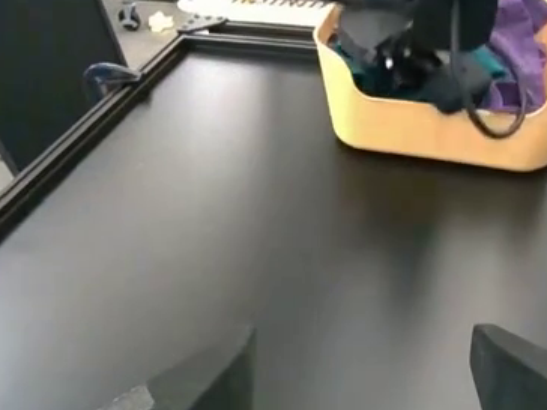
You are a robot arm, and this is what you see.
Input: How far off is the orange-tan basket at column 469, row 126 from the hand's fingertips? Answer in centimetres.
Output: 41.7
